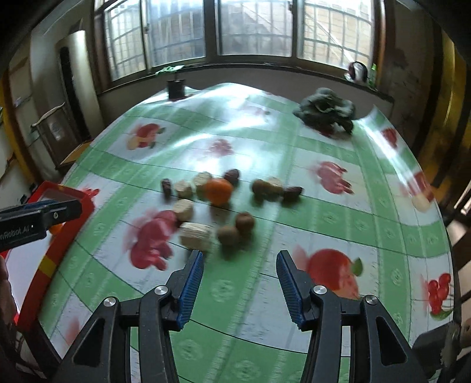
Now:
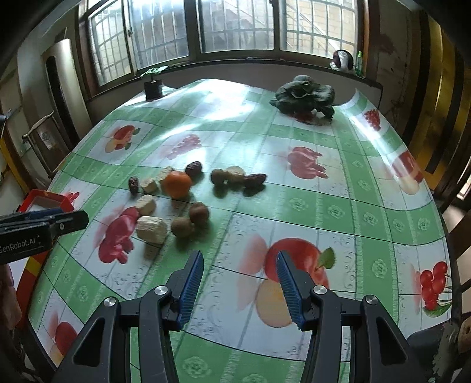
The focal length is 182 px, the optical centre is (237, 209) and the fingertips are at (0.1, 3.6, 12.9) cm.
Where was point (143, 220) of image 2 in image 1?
[188, 227]
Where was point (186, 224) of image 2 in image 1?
[233, 233]
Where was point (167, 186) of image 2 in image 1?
[207, 192]
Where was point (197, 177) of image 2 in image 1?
[235, 185]
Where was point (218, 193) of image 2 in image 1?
[258, 202]
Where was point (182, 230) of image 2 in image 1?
[228, 239]
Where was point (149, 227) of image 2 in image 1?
[195, 235]
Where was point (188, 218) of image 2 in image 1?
[234, 226]
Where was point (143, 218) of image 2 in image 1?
[188, 224]
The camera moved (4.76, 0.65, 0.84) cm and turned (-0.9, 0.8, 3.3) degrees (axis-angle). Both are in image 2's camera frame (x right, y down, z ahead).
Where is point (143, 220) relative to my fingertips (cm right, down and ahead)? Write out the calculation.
Match in image 1: (188, 227)
Lens distortion: too large to triangulate
Depth ~ 17.5 cm
Right of the camera ~ -10.0 cm
Down from the camera ~ 1.2 cm
From the fingertips = (right, down, depth) - fingertips = (-10.0, 1.2, 17.5) - (0.1, 3.6, 12.9) = (-10.1, -2.4, 4.6) cm
Between the fingers? no
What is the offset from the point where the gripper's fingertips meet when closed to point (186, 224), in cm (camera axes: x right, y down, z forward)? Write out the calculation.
Match in image 1: (233, 233)
Lens distortion: small
Corrected for the turn = (233, 233) rotated by (0.9, -0.8, -3.3) degrees = (232, 230)
Parallax in x = 232 - 186 = 46 px
Pixels from centre = 232 - 237 = -5 px
Depth = (focal length * move right - pixels from centre * move ahead) / parallax = (182 * 4.76 - (-5) * 0.84) / 46 = (866.32 - (-4.2)) / 46 = 870.52 / 46 = 18.9 cm
Right of the camera = (x - centre x) * depth / focal length = (186 - 237) * 18.9 / 182 = -5.3 cm
Down from the camera = (y - centre y) * depth / focal length = (224 - 209) * 18.9 / 182 = 1.6 cm
From the fingertips = (right, down, depth) - fingertips = (-5.3, 1.6, 18.9) - (0.1, 3.6, 12.9) = (-5.4, -2.0, 6.0) cm
Between the fingers? no
